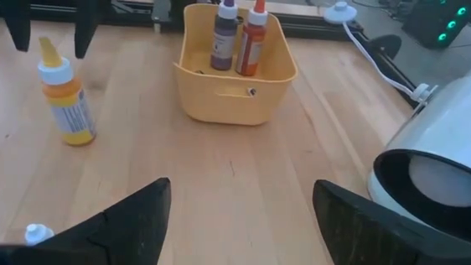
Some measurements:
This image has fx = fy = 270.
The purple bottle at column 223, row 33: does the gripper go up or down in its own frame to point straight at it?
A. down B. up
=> B
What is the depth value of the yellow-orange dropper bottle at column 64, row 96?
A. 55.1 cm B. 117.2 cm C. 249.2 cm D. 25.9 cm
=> D
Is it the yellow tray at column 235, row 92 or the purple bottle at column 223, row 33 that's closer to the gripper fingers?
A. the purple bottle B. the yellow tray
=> B
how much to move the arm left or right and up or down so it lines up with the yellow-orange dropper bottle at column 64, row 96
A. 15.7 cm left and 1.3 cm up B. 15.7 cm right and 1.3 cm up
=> A
